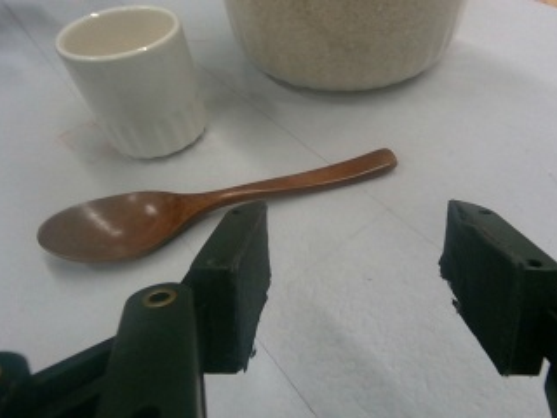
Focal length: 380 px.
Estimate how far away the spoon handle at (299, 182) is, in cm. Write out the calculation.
Real size ≈ 10.3 cm
Edges: (219, 203), (396, 158)
Apparent size = √((396 − 219)² + (203 − 158)²) = 183 px
Depth = focal length × real size ÷ apparent size = 380 × 10.3 ÷ 183 = 21.4 cm
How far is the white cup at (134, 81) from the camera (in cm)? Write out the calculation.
Real size ≈ 5.9 cm
Edges: (89, 105), (188, 55)
Apparent size = √((188 − 89)² + (105 − 55)²) = 111 px
Depth = focal length × real size ÷ apparent size = 380 × 5.9 ÷ 111 = 20.2 cm
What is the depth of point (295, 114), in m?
0.26
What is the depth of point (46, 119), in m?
0.27
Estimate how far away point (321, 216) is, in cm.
20.0
